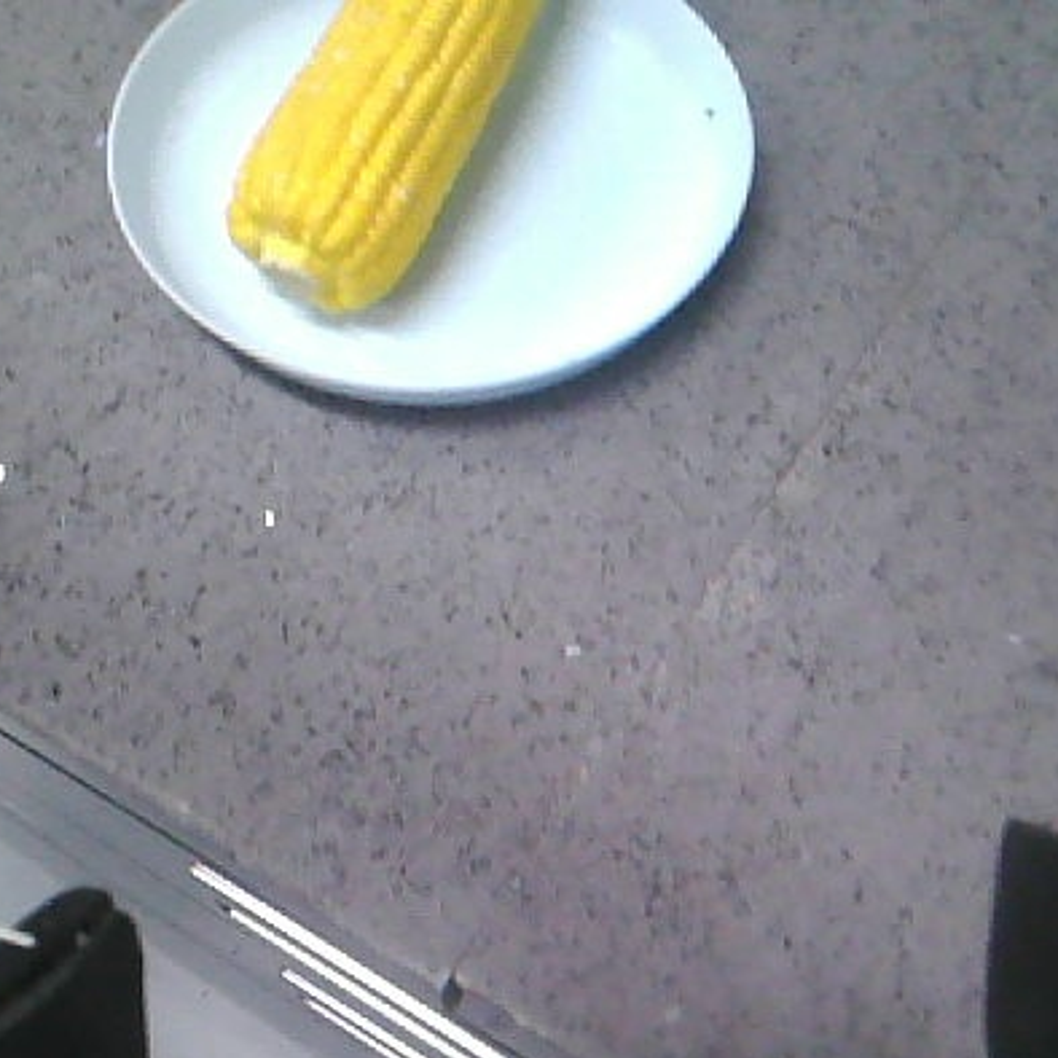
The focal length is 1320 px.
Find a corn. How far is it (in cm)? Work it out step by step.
Location: (347, 175)
Endpoints: (294, 84), (459, 169)
Span in pixels = sqrt((459 - 294)^2 + (169 - 84)^2) = 186 px
Actual span ≈ 4.9 cm
Distance = focal length * actual span / span in pixels = 1320 * 4.9 / 186 = 34.8 cm
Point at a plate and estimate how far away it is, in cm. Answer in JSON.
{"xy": [602, 189], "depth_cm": 39.9}
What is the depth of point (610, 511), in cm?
35.3
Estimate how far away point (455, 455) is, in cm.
36.0
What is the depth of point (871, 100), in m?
0.422
